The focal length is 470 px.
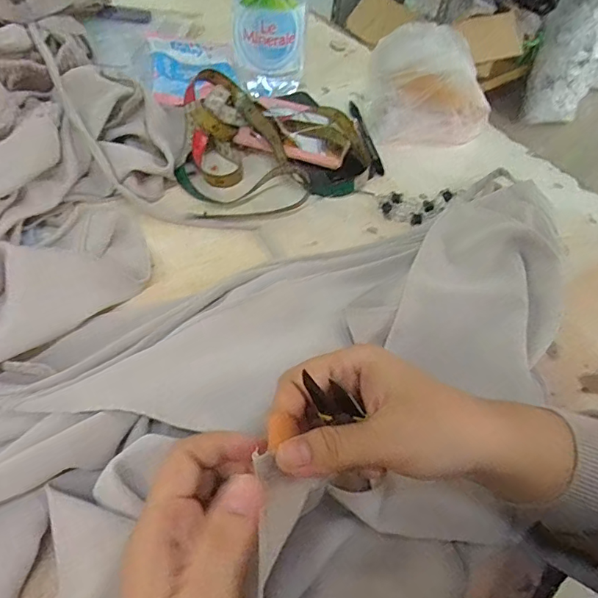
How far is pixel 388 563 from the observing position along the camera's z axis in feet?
0.850

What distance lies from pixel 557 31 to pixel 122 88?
6.771ft

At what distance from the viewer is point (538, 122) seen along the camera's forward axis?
2.039m

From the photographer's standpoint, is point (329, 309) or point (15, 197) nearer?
point (329, 309)

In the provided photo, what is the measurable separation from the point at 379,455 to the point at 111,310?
25.4 cm

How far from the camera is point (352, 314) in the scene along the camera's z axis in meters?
0.359

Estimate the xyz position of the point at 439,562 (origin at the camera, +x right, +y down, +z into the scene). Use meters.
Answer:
(0.080, 0.149, 0.269)

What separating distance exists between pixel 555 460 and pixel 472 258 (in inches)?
7.66

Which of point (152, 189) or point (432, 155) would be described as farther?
point (432, 155)

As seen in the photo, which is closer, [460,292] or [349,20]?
[460,292]

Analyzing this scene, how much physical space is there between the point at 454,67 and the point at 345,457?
0.429m

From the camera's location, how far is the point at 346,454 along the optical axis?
20.6 cm

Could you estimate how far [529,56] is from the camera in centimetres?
181.5

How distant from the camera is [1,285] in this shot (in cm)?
35.6

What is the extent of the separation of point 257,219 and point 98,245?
146 millimetres

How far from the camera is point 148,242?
427mm

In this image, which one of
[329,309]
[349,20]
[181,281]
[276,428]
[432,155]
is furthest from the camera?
[349,20]

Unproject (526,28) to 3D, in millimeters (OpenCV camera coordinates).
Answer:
(846, -1007, 1763)

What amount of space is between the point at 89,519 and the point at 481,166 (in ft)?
1.671

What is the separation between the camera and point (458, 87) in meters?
0.496

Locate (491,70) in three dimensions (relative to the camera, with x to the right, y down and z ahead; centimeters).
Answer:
(72.5, -86.4, 178.9)

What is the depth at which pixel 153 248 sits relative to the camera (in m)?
0.424

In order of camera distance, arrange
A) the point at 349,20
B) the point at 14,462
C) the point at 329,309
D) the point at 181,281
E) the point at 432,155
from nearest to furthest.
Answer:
1. the point at 14,462
2. the point at 329,309
3. the point at 181,281
4. the point at 432,155
5. the point at 349,20
